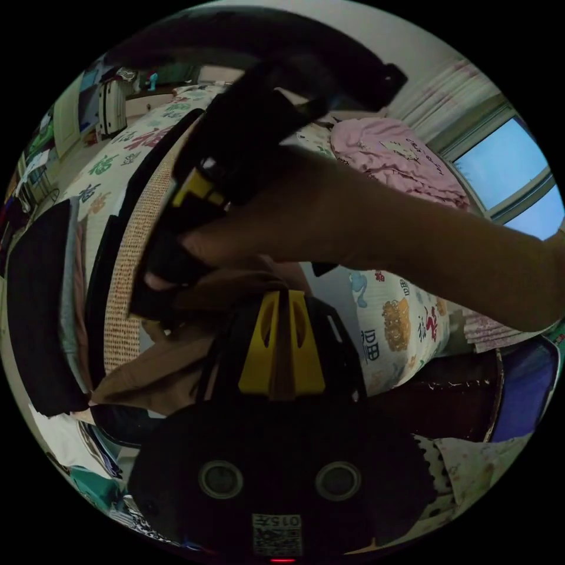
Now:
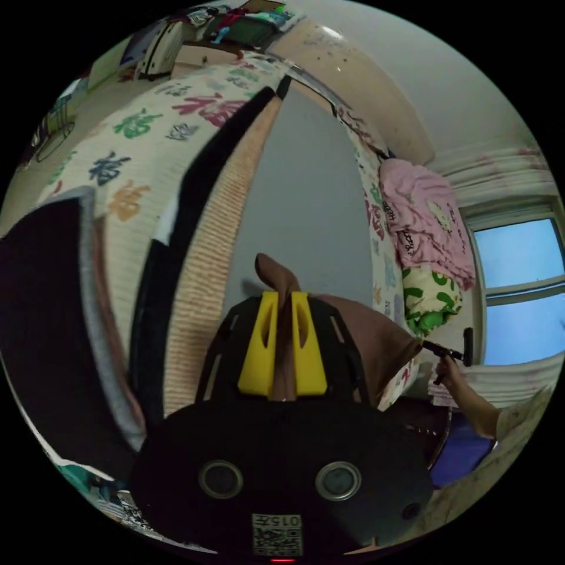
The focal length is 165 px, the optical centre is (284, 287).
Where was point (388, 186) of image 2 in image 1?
[338, 145]
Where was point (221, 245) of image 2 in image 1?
[153, 207]
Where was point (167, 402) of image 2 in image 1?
[108, 327]
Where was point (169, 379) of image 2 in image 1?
[111, 305]
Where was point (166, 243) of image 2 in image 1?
[117, 215]
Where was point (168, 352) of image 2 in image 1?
[112, 283]
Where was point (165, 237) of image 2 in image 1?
[117, 212]
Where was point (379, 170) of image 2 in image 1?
[330, 137]
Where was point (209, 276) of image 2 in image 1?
[143, 227]
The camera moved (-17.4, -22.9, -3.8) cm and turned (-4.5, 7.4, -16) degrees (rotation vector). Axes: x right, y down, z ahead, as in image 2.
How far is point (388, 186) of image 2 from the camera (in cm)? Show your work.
Match in image 1: (338, 145)
Lens distortion: too large to triangulate
Depth ≈ 86.0 cm
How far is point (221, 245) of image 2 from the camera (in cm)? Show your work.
Match in image 1: (153, 207)
Lens distortion: too large to triangulate
Depth ≈ 28.1 cm
